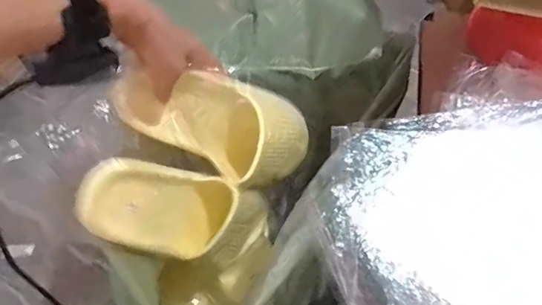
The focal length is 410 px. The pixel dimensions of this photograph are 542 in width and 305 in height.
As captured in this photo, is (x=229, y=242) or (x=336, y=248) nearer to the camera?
(x=336, y=248)

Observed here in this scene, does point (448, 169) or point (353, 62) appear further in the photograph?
point (353, 62)

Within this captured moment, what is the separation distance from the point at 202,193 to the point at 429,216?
0.239m

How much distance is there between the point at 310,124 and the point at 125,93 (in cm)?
33.7

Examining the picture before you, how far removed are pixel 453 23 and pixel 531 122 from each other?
0.938 ft

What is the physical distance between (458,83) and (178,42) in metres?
0.300

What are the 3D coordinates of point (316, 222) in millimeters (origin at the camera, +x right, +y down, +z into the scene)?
(45, 68, 405)

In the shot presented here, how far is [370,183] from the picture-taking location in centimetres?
41.7

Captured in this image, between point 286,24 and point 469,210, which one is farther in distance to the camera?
point 286,24

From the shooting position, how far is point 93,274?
1085 millimetres

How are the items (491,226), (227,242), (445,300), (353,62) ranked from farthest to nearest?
(353,62)
(227,242)
(491,226)
(445,300)

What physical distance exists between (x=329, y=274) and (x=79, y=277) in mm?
919

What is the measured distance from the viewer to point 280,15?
2.035ft

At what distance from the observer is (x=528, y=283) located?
37.1 centimetres

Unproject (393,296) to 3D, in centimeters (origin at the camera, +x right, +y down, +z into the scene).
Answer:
(10.9, 12.8, 36.8)

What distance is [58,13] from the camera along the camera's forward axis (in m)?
0.308

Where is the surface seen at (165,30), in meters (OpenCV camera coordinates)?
(-0.095, -0.110, 0.374)

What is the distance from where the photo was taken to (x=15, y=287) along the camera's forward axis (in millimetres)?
1113

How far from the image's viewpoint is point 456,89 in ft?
1.488

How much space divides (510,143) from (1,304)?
4.039 ft

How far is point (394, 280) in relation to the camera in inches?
14.69

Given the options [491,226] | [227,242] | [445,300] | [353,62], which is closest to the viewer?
[445,300]

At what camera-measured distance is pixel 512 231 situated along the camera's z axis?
399 mm
